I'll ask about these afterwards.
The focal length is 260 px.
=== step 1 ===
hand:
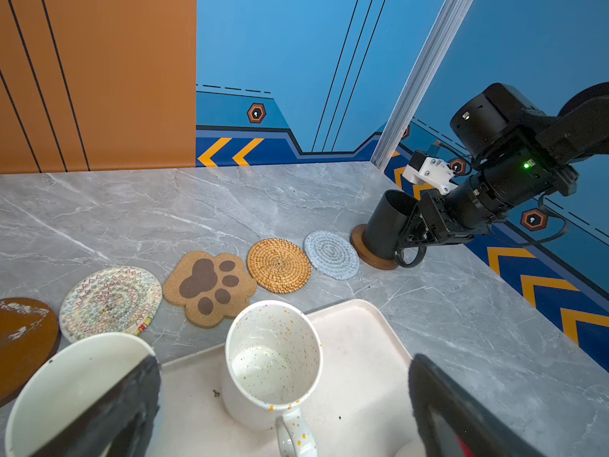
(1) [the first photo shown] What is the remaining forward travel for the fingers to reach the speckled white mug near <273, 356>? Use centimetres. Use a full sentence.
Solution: Looking down the gripper's axis, the fingertips are behind the speckled white mug near <273, 356> by 15.0 centimeters.
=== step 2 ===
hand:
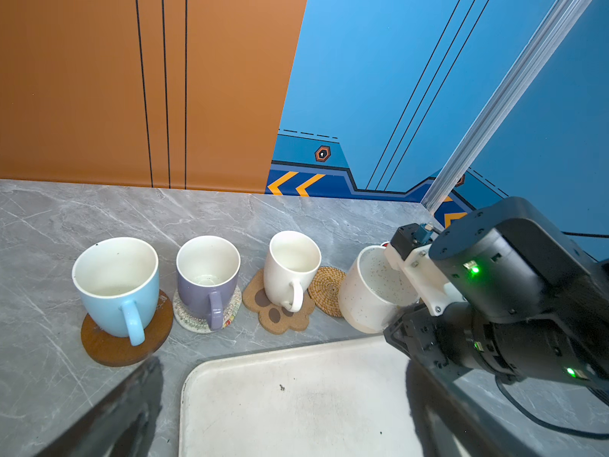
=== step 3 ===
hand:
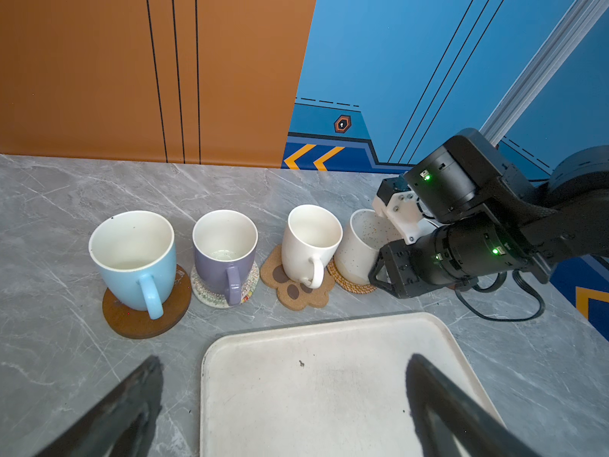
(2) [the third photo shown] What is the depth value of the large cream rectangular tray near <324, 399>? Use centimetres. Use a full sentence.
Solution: Seen from the camera, the large cream rectangular tray near <324, 399> lies at a depth of 32.0 centimeters.
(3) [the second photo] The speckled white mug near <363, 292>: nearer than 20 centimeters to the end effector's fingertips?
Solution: no
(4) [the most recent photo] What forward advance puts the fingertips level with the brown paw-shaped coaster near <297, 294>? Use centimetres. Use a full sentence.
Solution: Projected onto the approach axis, the distance from the fingertips to the brown paw-shaped coaster near <297, 294> comes to 25.7 centimeters.
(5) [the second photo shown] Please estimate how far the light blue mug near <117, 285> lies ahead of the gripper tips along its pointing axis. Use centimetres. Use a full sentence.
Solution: Counting only the direction the gripper points, the light blue mug near <117, 285> is ahead of the jaw tips by 21.6 centimeters.
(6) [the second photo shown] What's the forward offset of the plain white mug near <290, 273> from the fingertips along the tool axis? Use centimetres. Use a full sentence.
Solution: Measured along the approach axis, the fingertips are short of the plain white mug near <290, 273> by 23.2 centimeters.
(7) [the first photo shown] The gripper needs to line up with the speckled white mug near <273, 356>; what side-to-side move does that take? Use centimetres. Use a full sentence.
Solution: For the fingers to line up with the speckled white mug near <273, 356>, the hand should shift 1.3 centimeters to the left.
